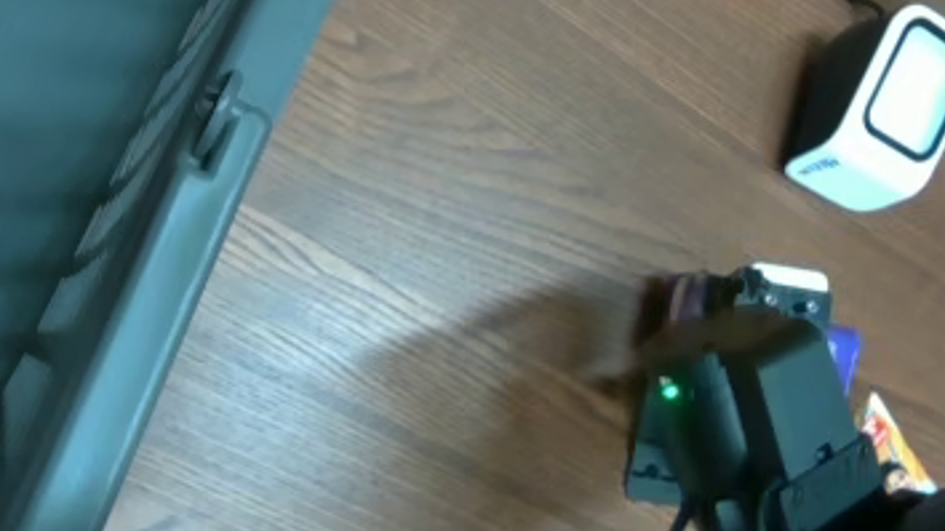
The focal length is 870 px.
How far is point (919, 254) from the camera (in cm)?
68.6
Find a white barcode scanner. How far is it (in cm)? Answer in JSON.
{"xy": [895, 76], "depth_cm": 57.4}
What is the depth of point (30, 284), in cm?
39.4
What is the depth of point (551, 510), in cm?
53.2
